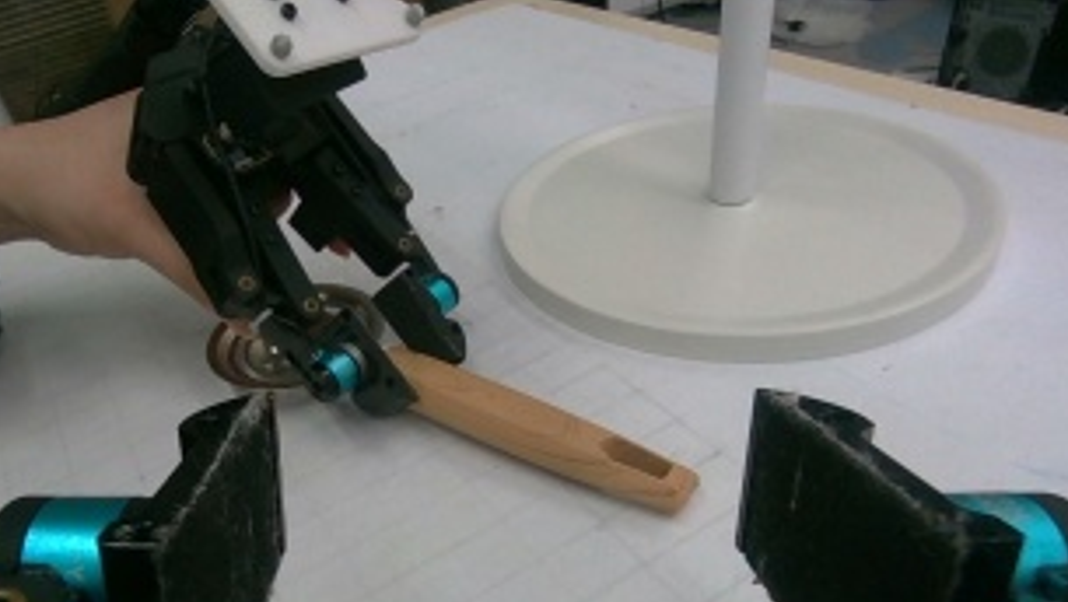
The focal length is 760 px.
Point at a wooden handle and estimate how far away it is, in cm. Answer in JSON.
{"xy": [467, 404], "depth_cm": 25.5}
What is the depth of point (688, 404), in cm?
26.3
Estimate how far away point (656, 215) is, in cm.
33.9
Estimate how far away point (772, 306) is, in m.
0.28
